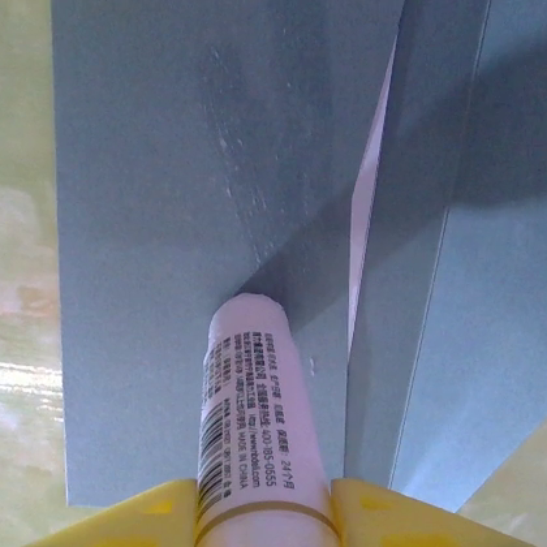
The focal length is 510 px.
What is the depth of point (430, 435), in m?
0.170
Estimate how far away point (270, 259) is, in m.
0.147
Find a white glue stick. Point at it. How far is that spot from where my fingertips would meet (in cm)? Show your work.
Where the fingertips would meet: at (268, 504), depth ≈ 9.3 cm
White glue stick: at (268, 542), depth ≈ 7.0 cm
Ahead = object depth - fingertip depth = 7.0 - 9.3 = -2.3 cm
Right of the fingertips ≈ 0.0 cm
Down from the fingertips ≈ -0.4 cm
Total distance = √(ahead² + right² + down²) = √((-2.3)² + 0.0² + (-0.4)²) = 2.3 cm
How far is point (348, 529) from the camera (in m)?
0.072
